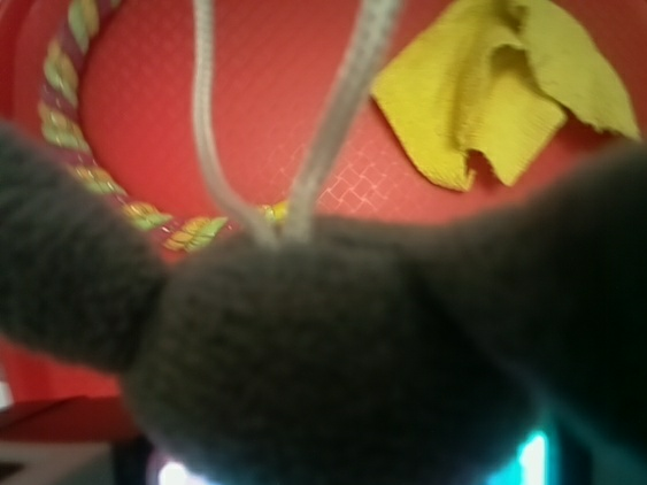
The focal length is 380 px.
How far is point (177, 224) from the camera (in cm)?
17.8
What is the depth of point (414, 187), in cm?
19.8
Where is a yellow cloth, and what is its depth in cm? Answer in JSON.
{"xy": [486, 81], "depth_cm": 17.3}
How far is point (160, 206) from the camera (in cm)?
19.1
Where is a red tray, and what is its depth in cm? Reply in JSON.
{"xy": [279, 48], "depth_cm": 18.5}
